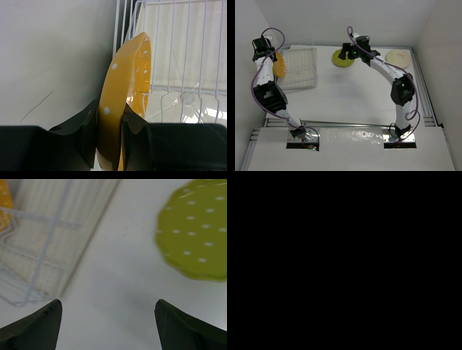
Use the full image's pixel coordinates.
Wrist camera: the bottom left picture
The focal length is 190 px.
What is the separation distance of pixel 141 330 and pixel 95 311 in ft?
0.358

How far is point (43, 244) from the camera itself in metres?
0.489

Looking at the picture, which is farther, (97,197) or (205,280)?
(97,197)

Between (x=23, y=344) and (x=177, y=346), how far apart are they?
0.252 ft

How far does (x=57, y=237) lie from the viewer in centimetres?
47.4

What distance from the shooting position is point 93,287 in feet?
1.373

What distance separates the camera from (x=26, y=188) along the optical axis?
56.6cm

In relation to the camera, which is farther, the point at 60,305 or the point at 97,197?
the point at 97,197

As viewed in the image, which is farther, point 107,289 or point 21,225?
point 21,225

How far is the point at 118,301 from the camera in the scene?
385mm

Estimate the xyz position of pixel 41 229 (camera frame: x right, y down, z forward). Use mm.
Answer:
(-194, -93, 507)

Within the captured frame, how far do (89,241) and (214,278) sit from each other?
27.1cm

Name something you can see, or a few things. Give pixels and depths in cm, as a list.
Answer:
- rack (50,220): 49.8 cm
- green plate (209,225): 33.5 cm

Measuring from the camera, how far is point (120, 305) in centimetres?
38.1

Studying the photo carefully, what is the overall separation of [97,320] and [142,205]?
0.265 m

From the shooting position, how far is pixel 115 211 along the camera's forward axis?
1.438ft

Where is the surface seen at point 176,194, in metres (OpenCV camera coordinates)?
(0.119, -0.131, 0.362)

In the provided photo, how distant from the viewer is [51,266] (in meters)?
0.459
